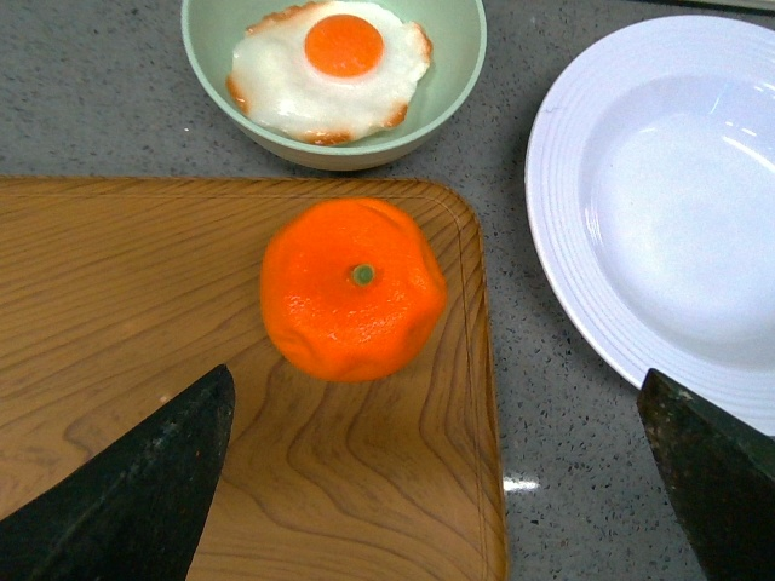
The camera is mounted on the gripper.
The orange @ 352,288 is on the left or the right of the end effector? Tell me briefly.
Horizontally, the orange @ 352,288 is offset from the gripper to the left.
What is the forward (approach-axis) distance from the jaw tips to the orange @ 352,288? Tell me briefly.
The axial distance from the jaws to the orange @ 352,288 is 2.8 in.
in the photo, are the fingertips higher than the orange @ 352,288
No.
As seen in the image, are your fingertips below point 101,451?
No.
